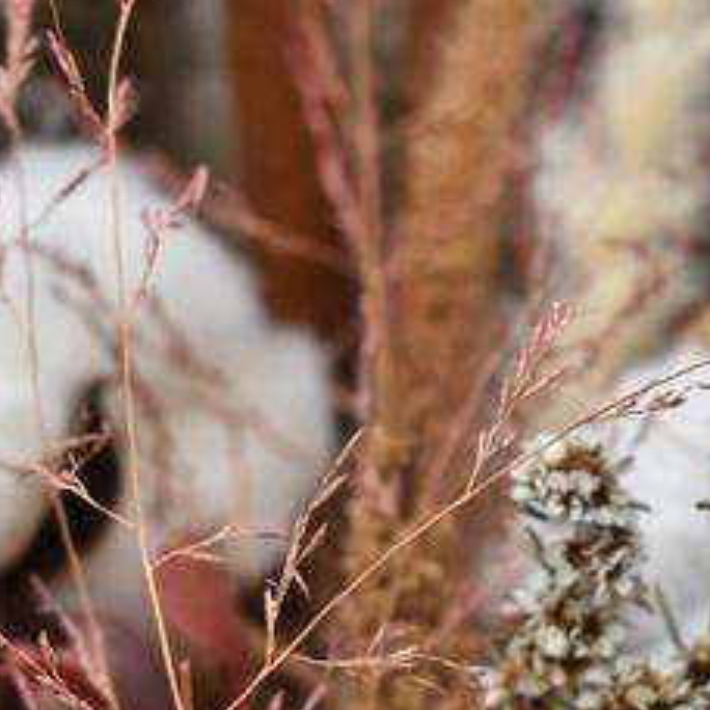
**Question:** Tell me the distance from the viewpoint to the dried flower bud cluster seen at (568, 574). In meters, please. Answer in a sentence.
**Answer:** The photo places the dried flower bud cluster seen at (568, 574) at a depth of 0.299 m.

